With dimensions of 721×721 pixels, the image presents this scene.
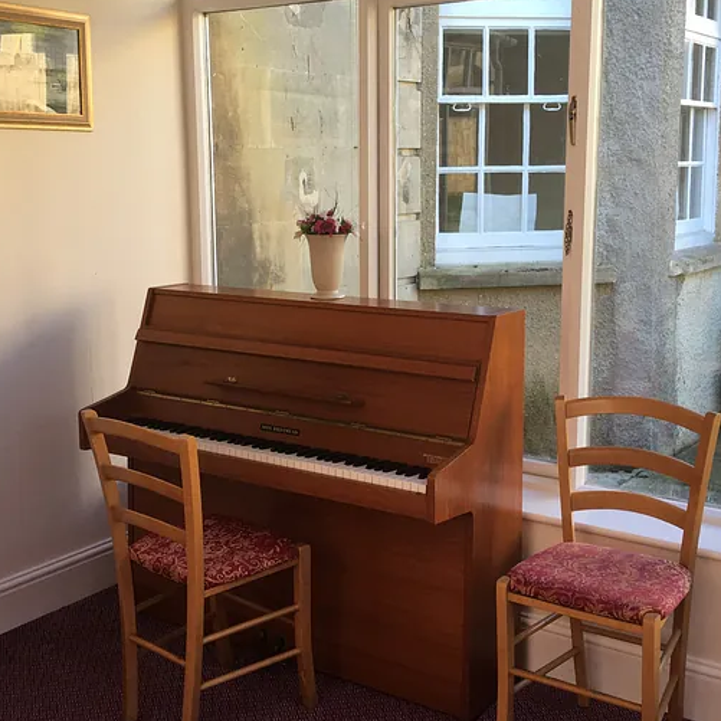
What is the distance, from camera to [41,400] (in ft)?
11.6

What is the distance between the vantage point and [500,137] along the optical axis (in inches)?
131

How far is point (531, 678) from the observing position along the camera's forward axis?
258cm

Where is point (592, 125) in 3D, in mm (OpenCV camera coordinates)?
(720, -729, 3050)

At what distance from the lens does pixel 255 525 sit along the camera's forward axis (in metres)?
2.95

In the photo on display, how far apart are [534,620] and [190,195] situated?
2.14 metres

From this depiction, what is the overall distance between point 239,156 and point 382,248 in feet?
2.61

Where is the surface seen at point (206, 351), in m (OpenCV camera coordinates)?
(-0.50, -0.03, 3.22)

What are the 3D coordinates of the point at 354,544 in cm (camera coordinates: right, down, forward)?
(-2, 55, 299)

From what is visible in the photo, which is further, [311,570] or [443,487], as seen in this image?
[311,570]

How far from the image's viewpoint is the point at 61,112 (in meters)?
3.45

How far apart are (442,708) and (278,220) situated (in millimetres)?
2001

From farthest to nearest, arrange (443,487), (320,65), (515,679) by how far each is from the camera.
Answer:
(320,65) > (515,679) > (443,487)

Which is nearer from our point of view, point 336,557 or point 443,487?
point 443,487

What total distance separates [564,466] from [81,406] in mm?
1832

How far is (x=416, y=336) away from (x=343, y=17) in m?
1.47

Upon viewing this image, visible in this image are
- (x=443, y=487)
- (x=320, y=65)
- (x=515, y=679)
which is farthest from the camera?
(x=320, y=65)

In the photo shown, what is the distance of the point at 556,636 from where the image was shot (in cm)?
305

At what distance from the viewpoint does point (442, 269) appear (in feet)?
11.6

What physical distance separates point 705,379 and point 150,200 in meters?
2.16

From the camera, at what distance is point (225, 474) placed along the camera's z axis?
2.91 meters

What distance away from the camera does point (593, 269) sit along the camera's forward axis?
3167 mm

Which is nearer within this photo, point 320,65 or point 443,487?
point 443,487
